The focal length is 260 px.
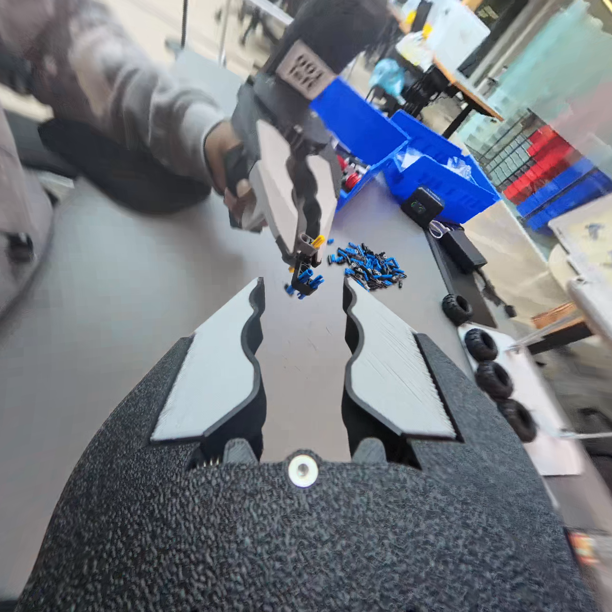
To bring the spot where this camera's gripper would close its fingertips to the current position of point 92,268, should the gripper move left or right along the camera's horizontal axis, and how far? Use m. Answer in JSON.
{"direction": "left", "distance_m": 0.199}

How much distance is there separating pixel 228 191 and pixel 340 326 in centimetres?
20.1

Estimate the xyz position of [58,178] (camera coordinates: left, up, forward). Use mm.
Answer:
(304, 157, 316)

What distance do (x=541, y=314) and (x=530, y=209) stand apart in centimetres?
278.6

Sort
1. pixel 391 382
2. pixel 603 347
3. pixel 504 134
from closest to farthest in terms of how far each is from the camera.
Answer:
pixel 391 382 → pixel 603 347 → pixel 504 134

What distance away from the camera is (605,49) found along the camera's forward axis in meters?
3.368

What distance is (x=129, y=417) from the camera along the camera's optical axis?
6.6 centimetres

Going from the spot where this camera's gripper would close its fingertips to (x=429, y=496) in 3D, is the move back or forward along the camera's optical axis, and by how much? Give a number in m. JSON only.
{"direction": "back", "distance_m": 0.105}

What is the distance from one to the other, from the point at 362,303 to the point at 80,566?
0.335 feet

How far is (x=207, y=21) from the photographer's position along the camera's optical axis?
2408 millimetres

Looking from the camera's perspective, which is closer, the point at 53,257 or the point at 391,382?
the point at 391,382

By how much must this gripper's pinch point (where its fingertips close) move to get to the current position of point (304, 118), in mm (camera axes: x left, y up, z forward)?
(1, 141, 60)

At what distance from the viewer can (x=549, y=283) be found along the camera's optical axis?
2.978m

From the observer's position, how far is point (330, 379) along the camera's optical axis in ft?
0.941

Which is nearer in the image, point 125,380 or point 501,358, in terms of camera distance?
point 125,380

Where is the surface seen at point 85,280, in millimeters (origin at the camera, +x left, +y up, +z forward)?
(199, 23, 232)

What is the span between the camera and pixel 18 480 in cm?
15.7

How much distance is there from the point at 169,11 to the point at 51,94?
3151mm

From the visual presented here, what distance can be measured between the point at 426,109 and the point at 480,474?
6.325 metres

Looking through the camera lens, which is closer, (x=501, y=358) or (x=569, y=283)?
(x=569, y=283)

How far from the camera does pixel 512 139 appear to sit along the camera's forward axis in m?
4.364

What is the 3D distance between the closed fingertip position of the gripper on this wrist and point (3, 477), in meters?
0.218

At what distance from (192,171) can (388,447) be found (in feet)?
1.084

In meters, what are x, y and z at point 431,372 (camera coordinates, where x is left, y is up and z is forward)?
(-0.038, -0.020, 0.079)

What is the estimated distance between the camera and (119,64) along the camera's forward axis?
0.837 feet

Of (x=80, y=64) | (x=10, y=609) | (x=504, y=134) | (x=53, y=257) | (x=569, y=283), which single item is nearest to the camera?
(x=10, y=609)

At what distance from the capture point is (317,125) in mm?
223
